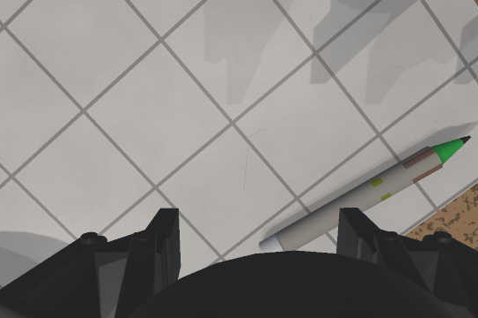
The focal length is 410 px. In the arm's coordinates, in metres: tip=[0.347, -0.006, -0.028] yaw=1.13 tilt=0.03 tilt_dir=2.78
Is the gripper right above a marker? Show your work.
Marker: at (363, 196)
Where the gripper would land: (250, 184)
Error right in the image ≈ 0.052 m
Error up in the image ≈ -0.003 m
Image right, in the arm's axes = (cos(yaw), sin(yaw)) = (cos(1.13), sin(1.13)) = (0.427, 0.904)
Image up, in the arm's axes = (-sin(yaw), cos(yaw)) = (-0.904, 0.427)
Move = error right × image right + error up × image up = 0.052 × (0.427, 0.904) + (-0.003) × (-0.904, 0.427) = (0.025, 0.046) m
Goal = tip + move = (0.347, -0.006) + (0.025, 0.046) = (0.372, 0.040) m
Distance to move = √(0.025² + 0.046²) = 0.052 m
Lined up (within 0.02 m)? 0.052 ≥ 0.02, so no
